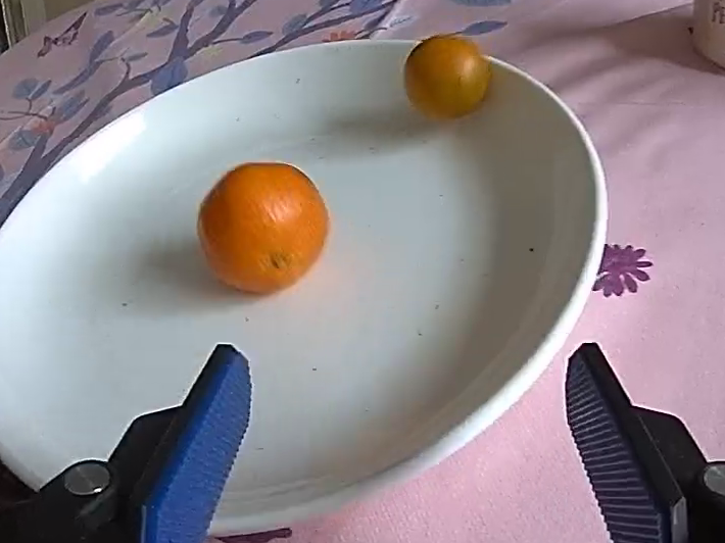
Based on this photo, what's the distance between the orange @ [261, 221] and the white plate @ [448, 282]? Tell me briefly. Straight line: 6.9 centimetres.
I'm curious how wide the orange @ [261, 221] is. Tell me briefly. I'd say 4.9 centimetres.
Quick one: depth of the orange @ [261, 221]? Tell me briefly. Somewhere near 21.5 centimetres.
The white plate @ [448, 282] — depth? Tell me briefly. Close to 22.1 centimetres.
